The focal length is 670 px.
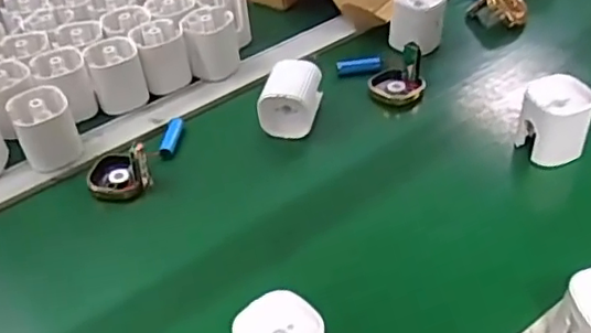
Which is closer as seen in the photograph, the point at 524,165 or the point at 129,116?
the point at 524,165

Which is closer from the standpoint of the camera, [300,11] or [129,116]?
[129,116]

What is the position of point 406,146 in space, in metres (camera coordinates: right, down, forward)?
(0.112, -0.021, 0.679)

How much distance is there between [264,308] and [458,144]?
1.019 feet

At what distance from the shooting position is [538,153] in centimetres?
63.0

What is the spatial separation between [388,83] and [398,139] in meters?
0.087

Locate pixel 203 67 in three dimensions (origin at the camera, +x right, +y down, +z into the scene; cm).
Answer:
(-10.5, -11.3, 76.6)

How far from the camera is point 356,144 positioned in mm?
688

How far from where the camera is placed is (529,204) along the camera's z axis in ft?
2.101

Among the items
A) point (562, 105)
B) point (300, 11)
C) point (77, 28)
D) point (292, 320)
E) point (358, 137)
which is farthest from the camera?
point (300, 11)

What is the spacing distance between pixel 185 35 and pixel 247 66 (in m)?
0.085

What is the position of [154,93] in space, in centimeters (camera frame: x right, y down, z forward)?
(-15.9, -8.3, 75.4)

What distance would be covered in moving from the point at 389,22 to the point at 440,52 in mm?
71

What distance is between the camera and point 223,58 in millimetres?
776

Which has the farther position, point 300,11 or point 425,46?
point 300,11

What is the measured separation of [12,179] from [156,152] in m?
0.147

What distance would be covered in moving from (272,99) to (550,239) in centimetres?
30.1

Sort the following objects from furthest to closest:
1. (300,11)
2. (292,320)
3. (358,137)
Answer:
(300,11) → (358,137) → (292,320)

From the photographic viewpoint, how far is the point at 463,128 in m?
0.686

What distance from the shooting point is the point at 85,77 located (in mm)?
715

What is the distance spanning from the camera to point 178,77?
0.759 metres

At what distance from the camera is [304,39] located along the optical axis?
0.825 metres

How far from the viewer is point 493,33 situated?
84.3 cm
